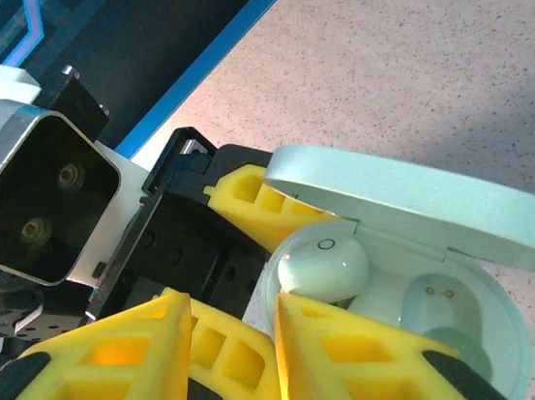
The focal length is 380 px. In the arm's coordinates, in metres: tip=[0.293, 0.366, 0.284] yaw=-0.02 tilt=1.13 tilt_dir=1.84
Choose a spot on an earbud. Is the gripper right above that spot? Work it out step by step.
Earbud: at (322, 270)
Going straight down, the gripper lands at: (262, 324)
Gap right in the picture ≈ 0.022 m
Gap up in the picture ≈ 0.008 m
Picture right, in the arm's axes = (cos(yaw), sin(yaw)) = (cos(-0.02), sin(-0.02)) = (1.000, -0.020)
Picture up, in the arm's axes = (-sin(yaw), cos(yaw)) = (0.020, 1.000)
Move = gap right × picture right + gap up × picture up = 0.022 × (1.000, -0.020) + 0.008 × (0.020, 1.000) = (0.022, 0.008) m
Goal = tip + move = (0.293, 0.366) + (0.022, 0.008) = (0.315, 0.374) m
Length of the move = √(0.022² + 0.008²) = 0.023 m
Lined up (within 0.02 m)? 0.023 ≥ 0.02, so no
